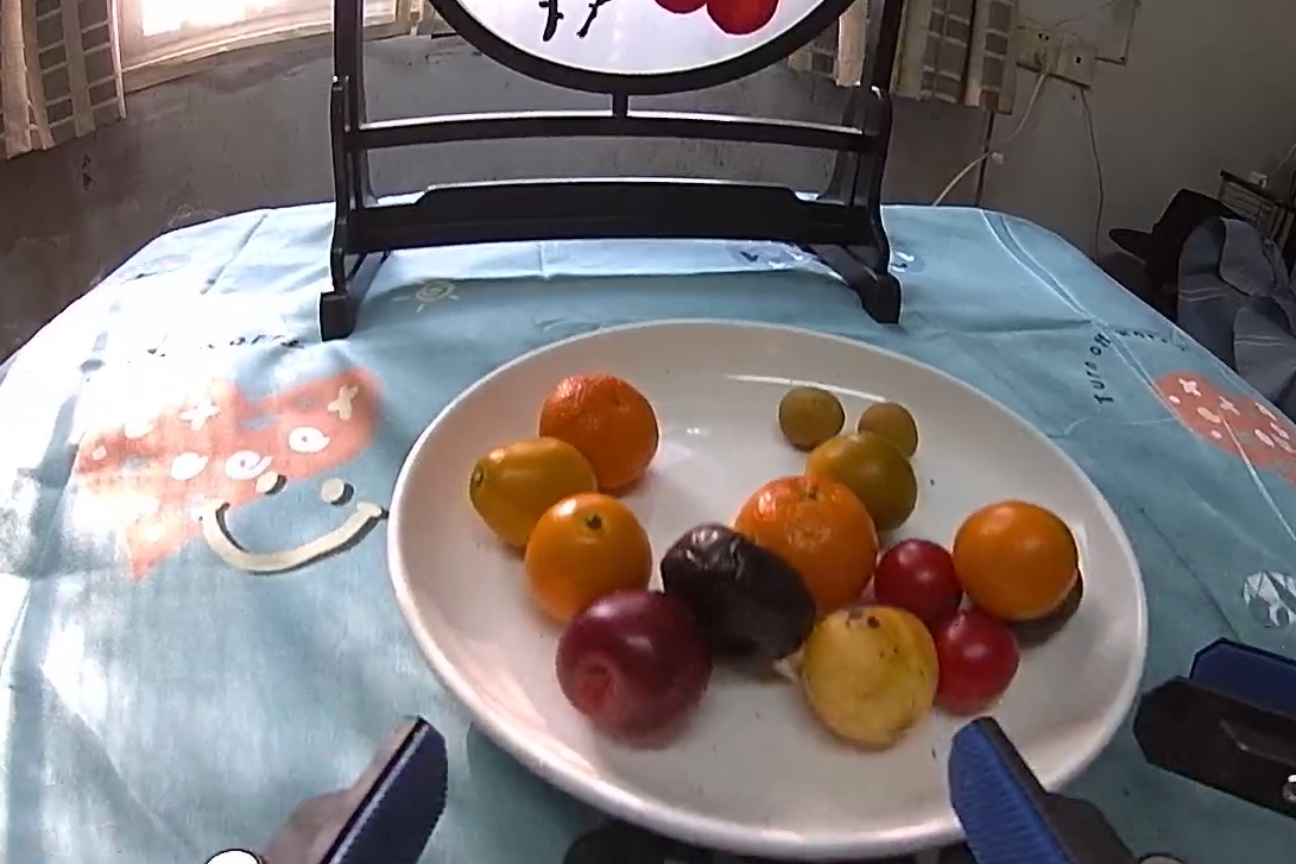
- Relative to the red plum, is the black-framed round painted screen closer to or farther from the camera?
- farther
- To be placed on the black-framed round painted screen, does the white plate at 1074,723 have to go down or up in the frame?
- up
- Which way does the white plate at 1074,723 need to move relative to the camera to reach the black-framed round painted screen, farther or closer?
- farther
